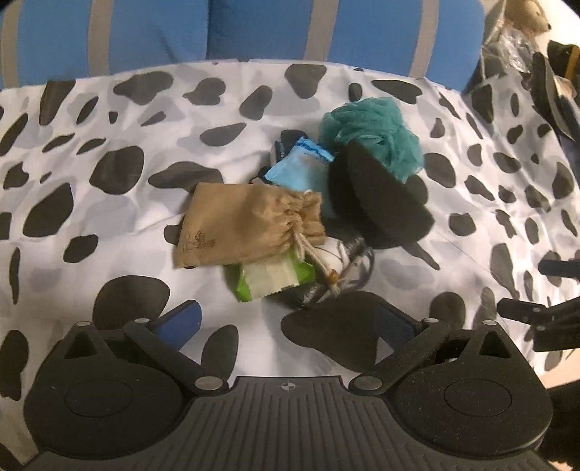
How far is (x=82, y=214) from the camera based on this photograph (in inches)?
9.19

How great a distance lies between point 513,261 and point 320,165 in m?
0.33

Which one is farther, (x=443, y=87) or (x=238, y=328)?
(x=443, y=87)

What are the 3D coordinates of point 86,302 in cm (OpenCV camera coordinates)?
(-18.0, 5.4, 18.8)

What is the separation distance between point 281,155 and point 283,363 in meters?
0.22

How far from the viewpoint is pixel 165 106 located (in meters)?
0.33

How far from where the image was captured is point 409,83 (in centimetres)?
43.4

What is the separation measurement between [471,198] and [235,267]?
14.75 inches

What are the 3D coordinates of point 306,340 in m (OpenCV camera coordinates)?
(0.016, 0.083, 0.218)

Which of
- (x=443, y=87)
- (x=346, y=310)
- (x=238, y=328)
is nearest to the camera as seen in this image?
(x=238, y=328)

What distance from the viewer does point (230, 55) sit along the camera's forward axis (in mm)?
388

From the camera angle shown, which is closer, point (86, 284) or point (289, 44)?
point (86, 284)

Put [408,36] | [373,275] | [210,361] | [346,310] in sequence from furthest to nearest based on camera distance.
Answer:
[408,36]
[373,275]
[346,310]
[210,361]

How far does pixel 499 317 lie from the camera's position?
0.25m

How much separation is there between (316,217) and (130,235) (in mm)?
175

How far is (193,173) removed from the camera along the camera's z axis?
283 millimetres

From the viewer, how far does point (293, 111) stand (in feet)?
1.26

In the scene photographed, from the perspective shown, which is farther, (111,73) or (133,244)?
(111,73)

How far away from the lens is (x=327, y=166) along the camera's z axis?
282 mm

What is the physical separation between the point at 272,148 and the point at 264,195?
0.11m

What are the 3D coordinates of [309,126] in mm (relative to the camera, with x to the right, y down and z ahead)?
(32, -170, 373)

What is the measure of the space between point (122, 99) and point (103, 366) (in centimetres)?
43.9

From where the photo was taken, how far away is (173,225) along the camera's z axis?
245 millimetres
